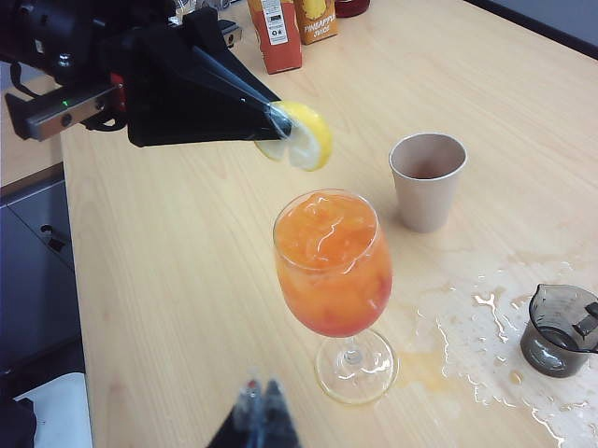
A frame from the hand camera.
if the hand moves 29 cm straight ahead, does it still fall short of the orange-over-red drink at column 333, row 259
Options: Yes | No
No
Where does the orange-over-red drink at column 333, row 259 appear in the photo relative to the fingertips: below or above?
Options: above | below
above
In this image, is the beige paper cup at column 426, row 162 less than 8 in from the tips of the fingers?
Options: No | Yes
No
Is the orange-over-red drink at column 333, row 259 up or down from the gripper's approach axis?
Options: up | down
down
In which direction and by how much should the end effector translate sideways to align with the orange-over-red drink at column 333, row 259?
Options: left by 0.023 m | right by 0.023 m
right by 0.023 m
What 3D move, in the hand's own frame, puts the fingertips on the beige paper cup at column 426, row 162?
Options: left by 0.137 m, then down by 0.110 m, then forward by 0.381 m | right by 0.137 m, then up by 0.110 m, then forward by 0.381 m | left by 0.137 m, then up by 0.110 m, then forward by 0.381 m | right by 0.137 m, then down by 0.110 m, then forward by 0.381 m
right by 0.137 m, then down by 0.110 m, then forward by 0.381 m
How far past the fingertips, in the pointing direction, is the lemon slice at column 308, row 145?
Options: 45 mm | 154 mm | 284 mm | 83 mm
154 mm
